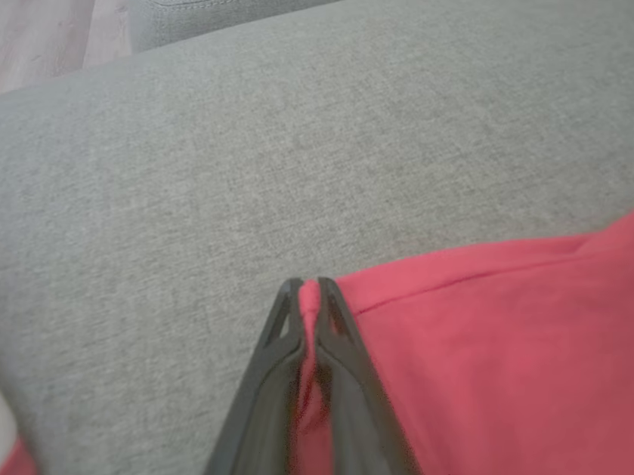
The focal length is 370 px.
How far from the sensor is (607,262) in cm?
9.3

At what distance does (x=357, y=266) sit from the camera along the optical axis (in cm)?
10.7

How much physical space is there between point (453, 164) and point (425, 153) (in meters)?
0.010

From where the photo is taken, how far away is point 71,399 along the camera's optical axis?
0.304ft

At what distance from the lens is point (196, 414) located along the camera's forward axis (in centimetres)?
8.8

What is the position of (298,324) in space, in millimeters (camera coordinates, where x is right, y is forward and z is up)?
(-4, 85, -20)

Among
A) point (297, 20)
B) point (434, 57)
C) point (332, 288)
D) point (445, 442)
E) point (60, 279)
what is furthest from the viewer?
point (297, 20)

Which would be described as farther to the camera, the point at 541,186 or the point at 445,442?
the point at 541,186

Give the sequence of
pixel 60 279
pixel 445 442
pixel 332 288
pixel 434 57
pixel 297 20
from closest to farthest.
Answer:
pixel 445 442
pixel 332 288
pixel 60 279
pixel 434 57
pixel 297 20

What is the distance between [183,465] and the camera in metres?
0.082

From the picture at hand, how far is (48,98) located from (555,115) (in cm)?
24.2

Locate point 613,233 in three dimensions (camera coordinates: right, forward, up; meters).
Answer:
(0.080, 0.099, 0.001)

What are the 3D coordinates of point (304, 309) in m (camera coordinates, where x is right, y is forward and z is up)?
(-0.003, 0.091, -0.018)

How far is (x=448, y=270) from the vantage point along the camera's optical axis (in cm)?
9.8

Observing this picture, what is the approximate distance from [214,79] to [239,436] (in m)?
0.170

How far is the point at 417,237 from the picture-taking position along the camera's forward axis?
0.111 metres

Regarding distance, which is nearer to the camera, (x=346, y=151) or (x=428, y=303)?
(x=428, y=303)

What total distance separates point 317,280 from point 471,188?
0.197ft

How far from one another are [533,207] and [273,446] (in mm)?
101

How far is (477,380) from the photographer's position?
0.080m

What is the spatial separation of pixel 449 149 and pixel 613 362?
0.262 feet

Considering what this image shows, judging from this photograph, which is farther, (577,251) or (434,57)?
(434,57)

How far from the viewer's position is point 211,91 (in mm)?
175
